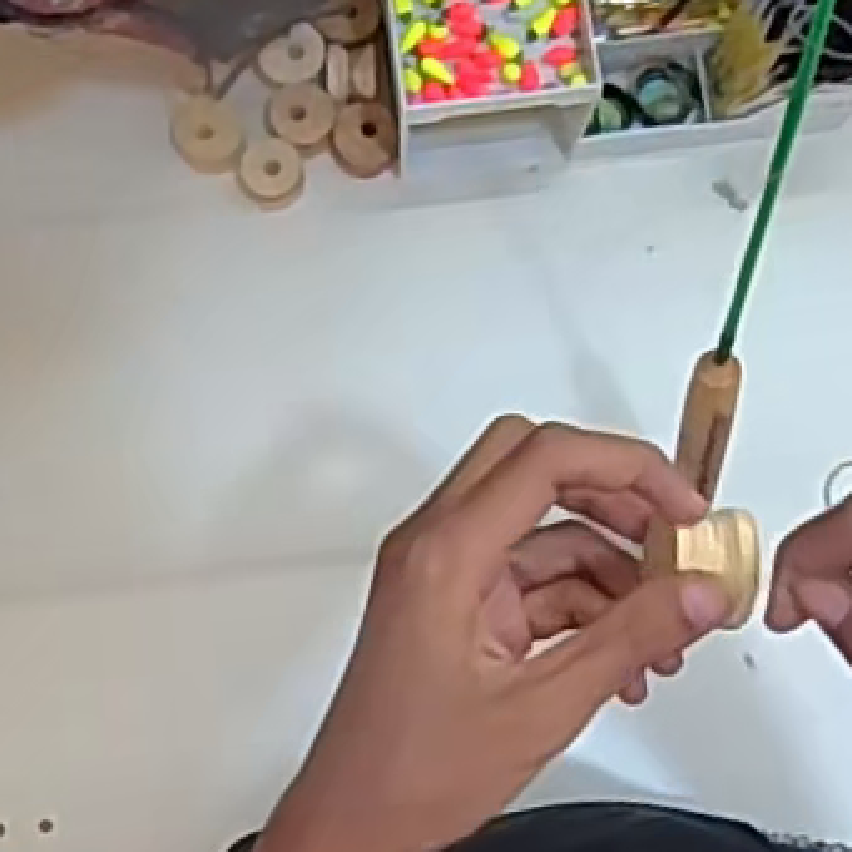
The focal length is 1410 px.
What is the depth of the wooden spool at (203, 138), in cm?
71.1
